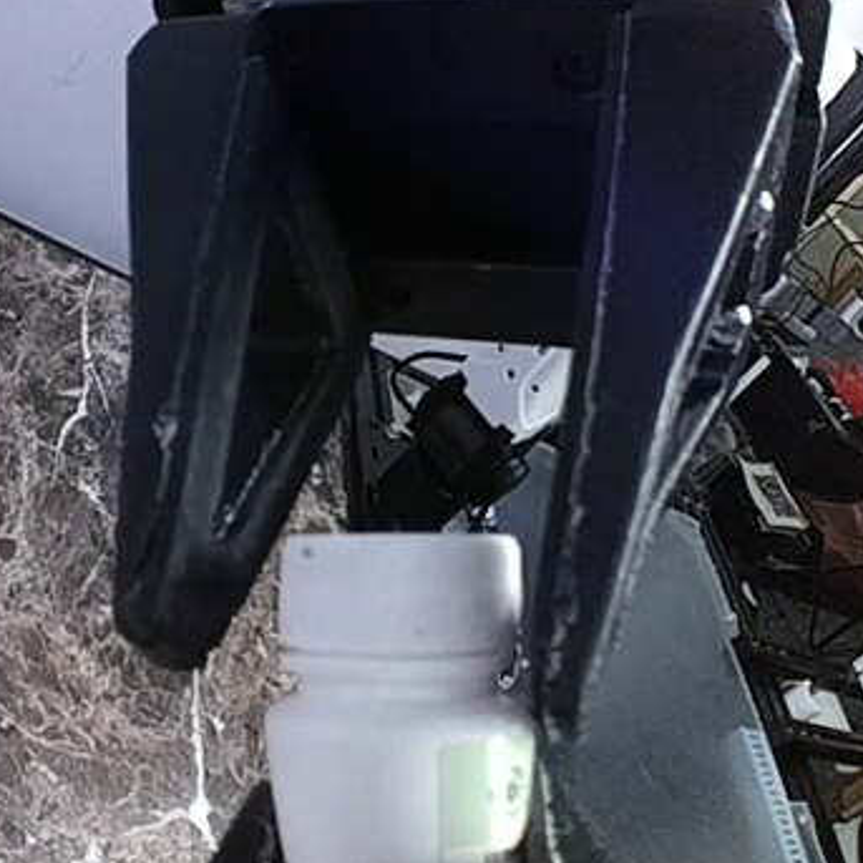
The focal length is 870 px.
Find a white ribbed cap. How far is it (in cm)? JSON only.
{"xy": [363, 592], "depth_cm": 8.0}
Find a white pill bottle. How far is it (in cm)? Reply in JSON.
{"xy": [401, 753], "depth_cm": 7.3}
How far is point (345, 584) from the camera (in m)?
0.080
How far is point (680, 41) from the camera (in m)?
0.092
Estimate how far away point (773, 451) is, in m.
3.390
